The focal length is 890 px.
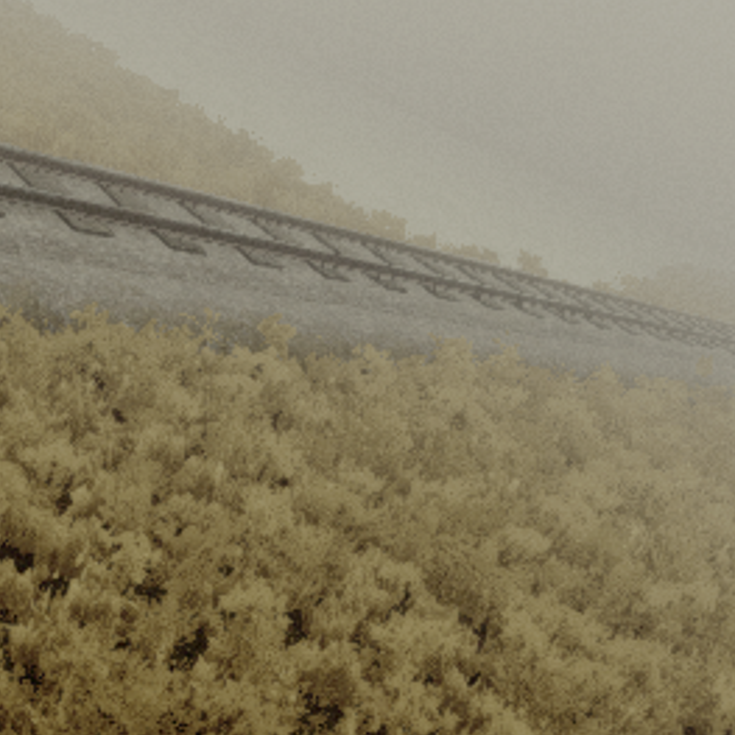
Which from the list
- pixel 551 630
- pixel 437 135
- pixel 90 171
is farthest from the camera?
pixel 437 135

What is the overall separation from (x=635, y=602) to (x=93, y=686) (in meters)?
5.08

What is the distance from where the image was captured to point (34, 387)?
722 centimetres

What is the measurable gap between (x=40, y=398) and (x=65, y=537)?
1.89 m

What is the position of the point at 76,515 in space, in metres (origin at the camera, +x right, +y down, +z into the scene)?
(-1.99, 1.04, 6.15)

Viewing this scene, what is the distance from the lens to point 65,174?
1185 centimetres

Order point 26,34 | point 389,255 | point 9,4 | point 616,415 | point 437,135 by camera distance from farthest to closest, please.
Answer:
point 437,135
point 9,4
point 26,34
point 389,255
point 616,415

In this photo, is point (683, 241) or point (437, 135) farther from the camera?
point (683, 241)

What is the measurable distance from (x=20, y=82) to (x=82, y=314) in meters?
10.5

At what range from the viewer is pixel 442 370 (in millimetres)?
11080

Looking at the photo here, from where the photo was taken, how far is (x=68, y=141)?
13.9 metres

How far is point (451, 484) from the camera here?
799cm

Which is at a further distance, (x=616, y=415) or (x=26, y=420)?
(x=616, y=415)

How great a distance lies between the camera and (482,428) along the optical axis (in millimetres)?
10442

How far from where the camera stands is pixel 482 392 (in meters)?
11.8

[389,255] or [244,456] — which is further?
[389,255]

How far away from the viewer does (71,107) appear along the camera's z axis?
16.7m

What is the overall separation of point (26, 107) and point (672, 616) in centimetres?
1449

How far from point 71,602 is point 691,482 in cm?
864
